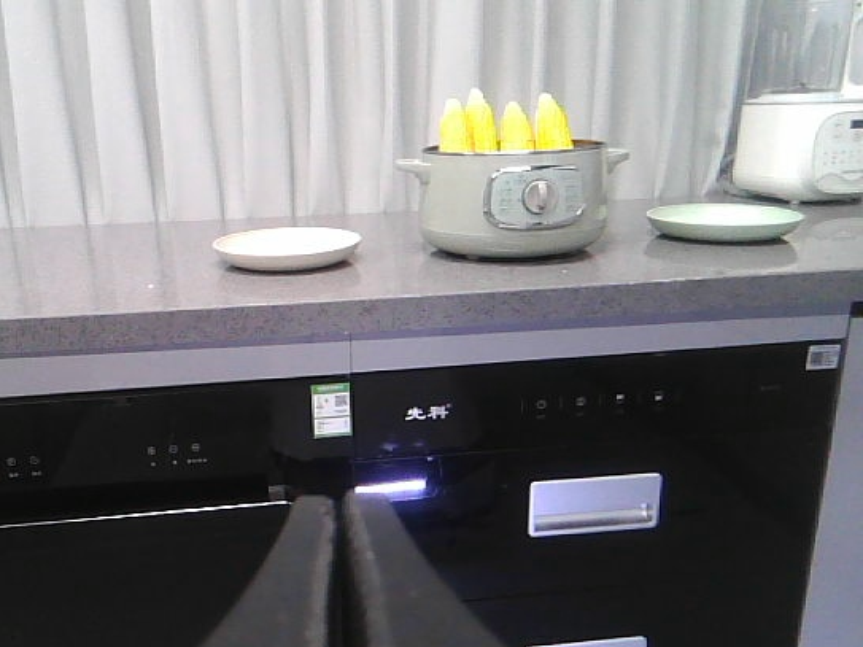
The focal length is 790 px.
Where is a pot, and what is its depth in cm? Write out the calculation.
Pixel: (501, 202)
Edges: (420, 204), (606, 196)
Apparent size = sqrt((606 - 420)**2 + (204 - 196)**2) = 186 px
Real size ~ 23.0 cm
Depth = focal length * real size / apparent size = 790 * 23.0 / 186 = 97.7 cm
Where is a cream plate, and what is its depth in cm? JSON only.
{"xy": [730, 226], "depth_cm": 102.8}
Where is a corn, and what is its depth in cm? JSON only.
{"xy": [515, 127], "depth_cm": 110.4}
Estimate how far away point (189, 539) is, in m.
0.921
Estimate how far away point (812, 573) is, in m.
1.033
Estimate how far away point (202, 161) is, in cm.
141.2
